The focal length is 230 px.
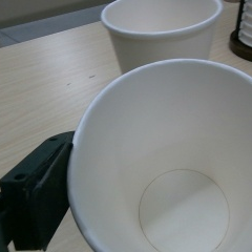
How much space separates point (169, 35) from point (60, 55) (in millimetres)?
282

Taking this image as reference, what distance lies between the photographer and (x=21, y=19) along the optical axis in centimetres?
154.8

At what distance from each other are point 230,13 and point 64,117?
14.50 inches

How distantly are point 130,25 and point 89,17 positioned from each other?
7.450ft

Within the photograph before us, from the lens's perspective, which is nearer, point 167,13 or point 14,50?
point 167,13

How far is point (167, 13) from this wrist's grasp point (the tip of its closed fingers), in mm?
139

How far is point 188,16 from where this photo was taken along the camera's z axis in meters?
0.187

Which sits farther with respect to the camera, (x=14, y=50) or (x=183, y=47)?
(x=14, y=50)

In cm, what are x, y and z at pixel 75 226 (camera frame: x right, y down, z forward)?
(-3.6, 7.1, 16.6)

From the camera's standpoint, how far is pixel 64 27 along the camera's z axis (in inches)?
82.90

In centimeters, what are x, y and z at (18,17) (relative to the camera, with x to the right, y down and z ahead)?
(-68.1, -69.5, 153.7)

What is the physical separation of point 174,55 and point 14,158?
0.569 feet

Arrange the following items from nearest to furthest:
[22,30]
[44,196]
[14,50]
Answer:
1. [44,196]
2. [14,50]
3. [22,30]

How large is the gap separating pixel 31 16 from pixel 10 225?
5.782 feet

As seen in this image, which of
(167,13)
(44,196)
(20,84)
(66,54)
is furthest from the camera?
(66,54)

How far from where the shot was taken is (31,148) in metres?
0.230

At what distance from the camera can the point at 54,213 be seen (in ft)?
0.246

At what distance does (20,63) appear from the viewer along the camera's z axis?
37.3 cm

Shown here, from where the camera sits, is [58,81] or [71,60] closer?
[58,81]

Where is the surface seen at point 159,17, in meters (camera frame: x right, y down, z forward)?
(0.030, -0.097, 0.202)

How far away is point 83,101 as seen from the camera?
275 millimetres

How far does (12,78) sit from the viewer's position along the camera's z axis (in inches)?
13.40

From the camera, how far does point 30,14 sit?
1548mm

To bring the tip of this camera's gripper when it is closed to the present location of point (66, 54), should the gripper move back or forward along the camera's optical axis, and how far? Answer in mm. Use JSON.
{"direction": "forward", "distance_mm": 263}

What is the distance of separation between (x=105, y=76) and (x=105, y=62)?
3.7 centimetres

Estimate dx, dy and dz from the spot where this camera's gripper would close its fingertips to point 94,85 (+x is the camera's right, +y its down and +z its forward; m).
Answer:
(-0.061, -0.059, 0.184)

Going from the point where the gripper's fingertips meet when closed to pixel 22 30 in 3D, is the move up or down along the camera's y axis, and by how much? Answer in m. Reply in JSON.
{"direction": "up", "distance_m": 0.869}
